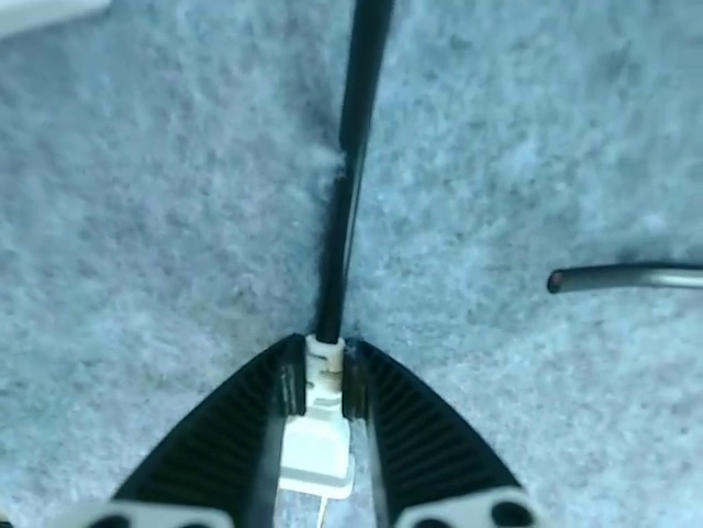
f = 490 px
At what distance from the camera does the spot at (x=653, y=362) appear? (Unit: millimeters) 101 mm.
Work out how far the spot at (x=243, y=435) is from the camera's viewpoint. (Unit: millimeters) 91 mm.
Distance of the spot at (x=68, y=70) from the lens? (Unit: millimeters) 90 mm.
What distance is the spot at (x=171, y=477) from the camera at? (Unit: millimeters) 83 mm.
